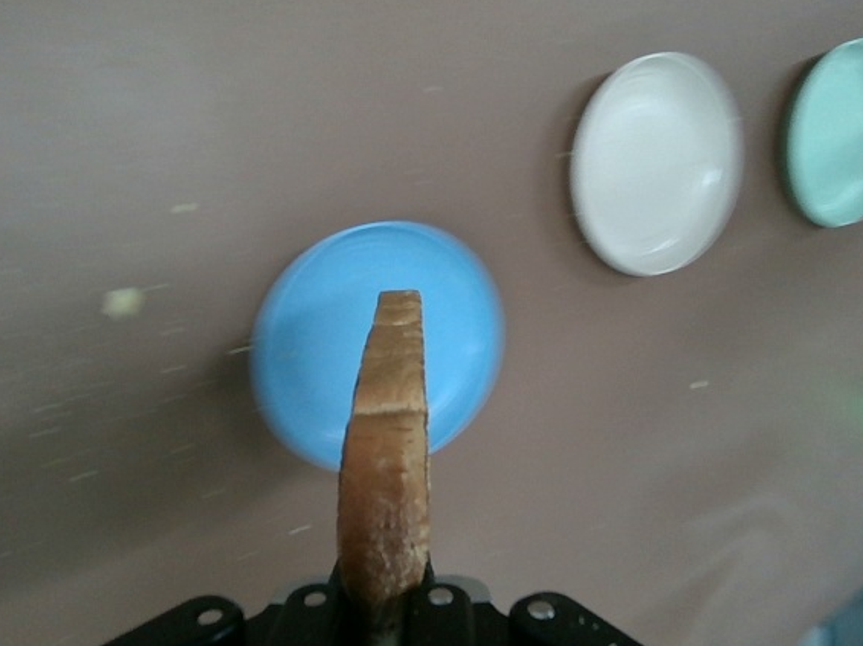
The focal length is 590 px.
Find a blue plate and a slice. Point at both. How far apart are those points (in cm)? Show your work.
Blue plate: pixel (451, 283), depth: about 49.0 cm
Slice: pixel (385, 443), depth: about 12.8 cm
Gap in the image plane: about 6.8 cm
Depth gap = 49.0 - 12.8 = 36.2 cm
Straight-line distance = sqrt(gap in the image plane^2 + depth gap^2) = sqrt(6.8^2 + 36.2^2) = 36.8 cm
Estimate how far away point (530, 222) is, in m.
0.525
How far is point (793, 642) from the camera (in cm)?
86.1
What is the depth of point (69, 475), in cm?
40.5
